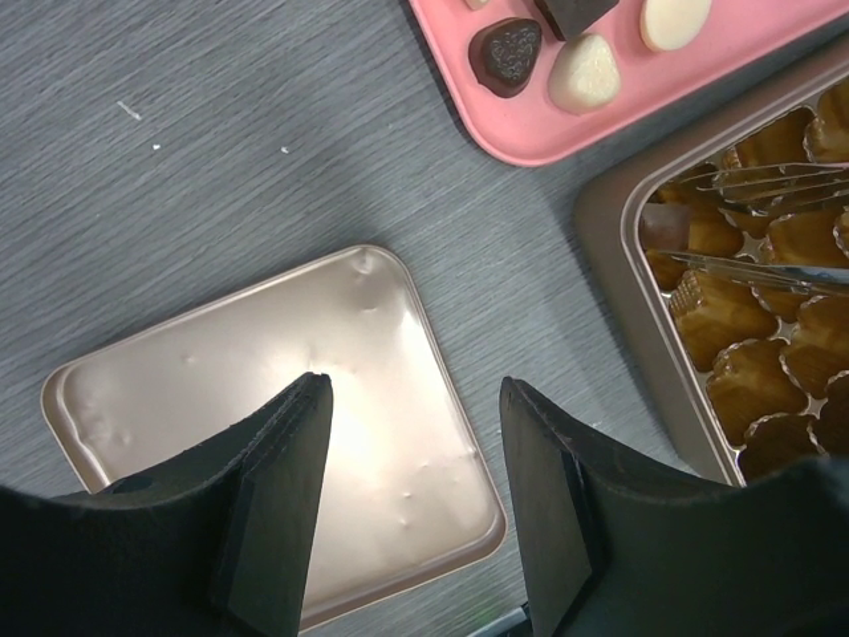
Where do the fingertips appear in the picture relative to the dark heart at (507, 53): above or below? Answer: below
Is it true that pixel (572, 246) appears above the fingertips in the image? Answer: yes
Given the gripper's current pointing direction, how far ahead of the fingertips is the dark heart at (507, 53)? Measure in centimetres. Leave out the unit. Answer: 14
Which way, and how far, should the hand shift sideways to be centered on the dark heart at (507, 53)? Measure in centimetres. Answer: 4 right
